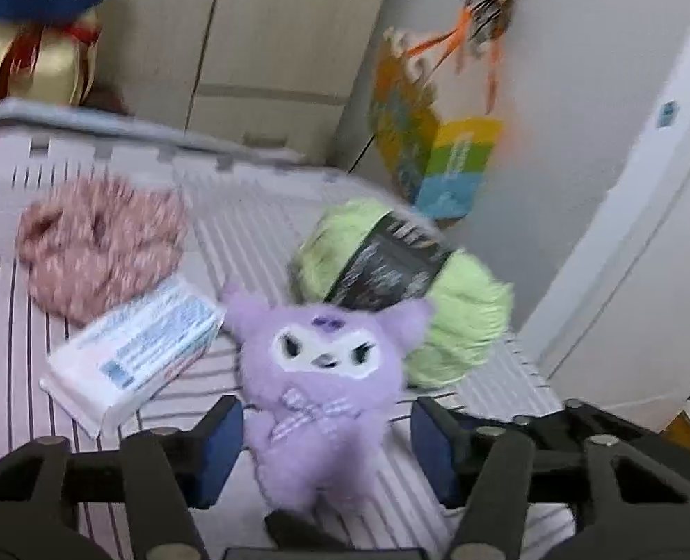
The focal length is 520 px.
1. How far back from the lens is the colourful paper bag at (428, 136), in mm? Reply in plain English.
From the viewpoint of this photo, the colourful paper bag at (428, 136) is 693 mm away.
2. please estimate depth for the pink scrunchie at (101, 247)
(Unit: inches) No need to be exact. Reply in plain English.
Measured from the camera, the pink scrunchie at (101, 247) is 10 in away.
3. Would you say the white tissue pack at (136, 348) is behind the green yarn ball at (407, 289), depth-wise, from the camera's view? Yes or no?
no
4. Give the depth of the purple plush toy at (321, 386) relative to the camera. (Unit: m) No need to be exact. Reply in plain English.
Measured from the camera, the purple plush toy at (321, 386) is 0.23 m away.
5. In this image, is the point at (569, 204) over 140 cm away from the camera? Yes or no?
no
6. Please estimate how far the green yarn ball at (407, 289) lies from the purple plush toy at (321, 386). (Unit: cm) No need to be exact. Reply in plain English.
distance from the green yarn ball at (407, 289) to the purple plush toy at (321, 386) is roughly 7 cm
